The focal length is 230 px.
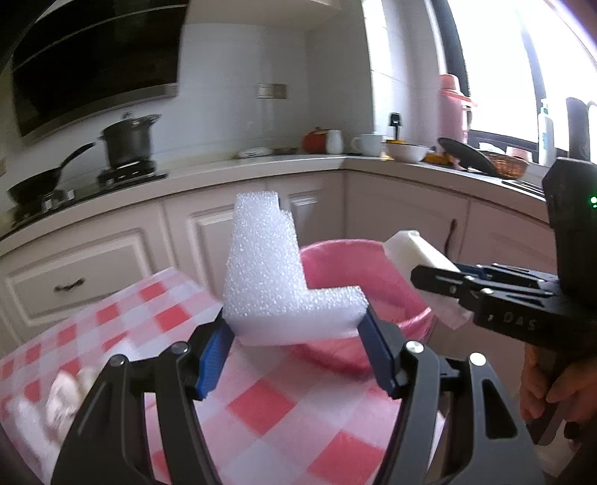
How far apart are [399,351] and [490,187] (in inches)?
18.82

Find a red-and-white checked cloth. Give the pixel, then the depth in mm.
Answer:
[261, 407], 200 mm

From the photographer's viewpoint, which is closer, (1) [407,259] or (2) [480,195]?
(1) [407,259]

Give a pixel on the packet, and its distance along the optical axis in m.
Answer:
(410,250), 0.164 m

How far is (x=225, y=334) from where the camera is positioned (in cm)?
9.1

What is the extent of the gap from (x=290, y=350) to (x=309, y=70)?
1.38 meters

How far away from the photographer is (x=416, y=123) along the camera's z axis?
37.63 inches

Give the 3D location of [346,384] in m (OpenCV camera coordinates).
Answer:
(0.056, 0.159, 0.225)

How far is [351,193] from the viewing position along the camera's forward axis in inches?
29.88

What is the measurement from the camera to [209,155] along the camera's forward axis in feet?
3.33

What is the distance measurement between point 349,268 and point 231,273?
0.35 metres

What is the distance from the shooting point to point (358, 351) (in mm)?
228

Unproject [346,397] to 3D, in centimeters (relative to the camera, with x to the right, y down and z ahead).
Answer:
(5.4, 16.7, 20.9)

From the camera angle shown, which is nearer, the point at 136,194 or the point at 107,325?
the point at 107,325

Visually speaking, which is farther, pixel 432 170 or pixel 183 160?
pixel 183 160

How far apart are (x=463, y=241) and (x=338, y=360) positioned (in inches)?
16.74

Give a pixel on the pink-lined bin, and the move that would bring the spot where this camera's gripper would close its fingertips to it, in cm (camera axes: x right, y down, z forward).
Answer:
(336, 261), offset (7.2, -0.5, 28.9)

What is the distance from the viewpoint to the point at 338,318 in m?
0.10

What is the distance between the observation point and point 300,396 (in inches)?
8.42

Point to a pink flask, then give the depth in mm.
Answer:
(453, 108), 602 mm

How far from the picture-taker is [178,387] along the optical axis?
0.164 feet

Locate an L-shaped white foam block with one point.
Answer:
(276, 287)
